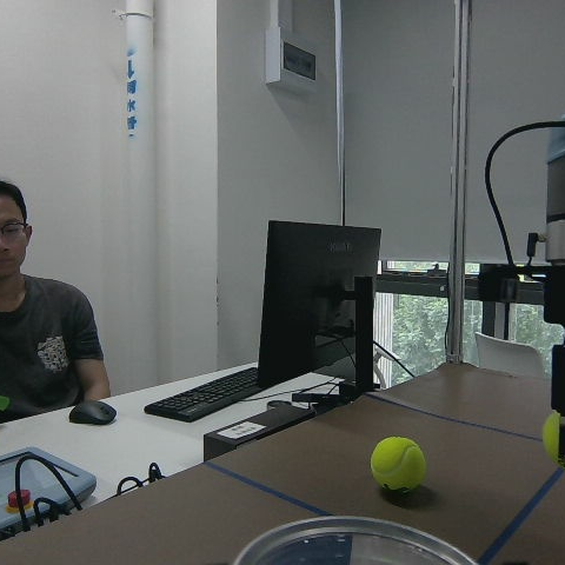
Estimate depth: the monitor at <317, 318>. ~46.6 inches
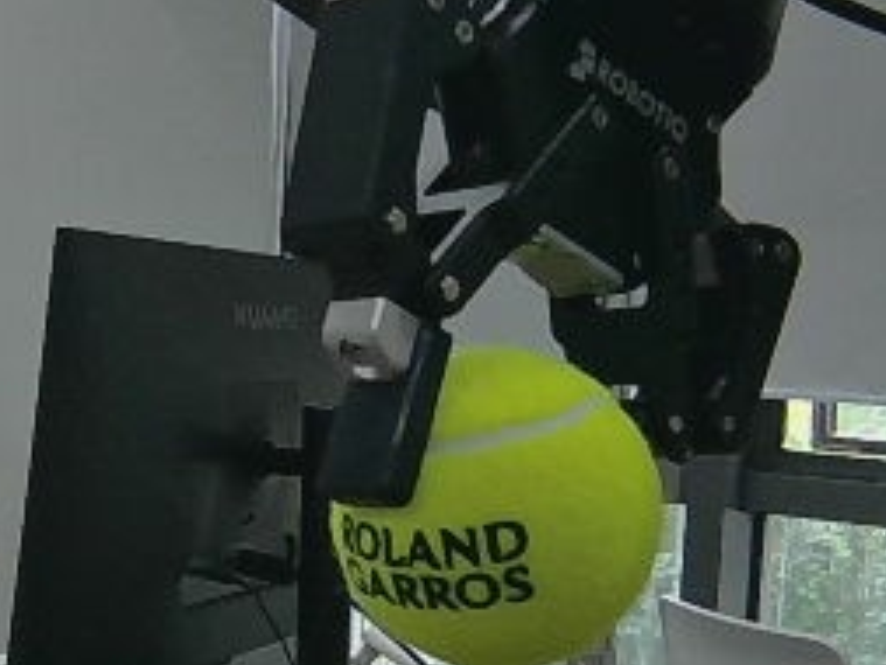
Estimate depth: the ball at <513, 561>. ~13.3 inches
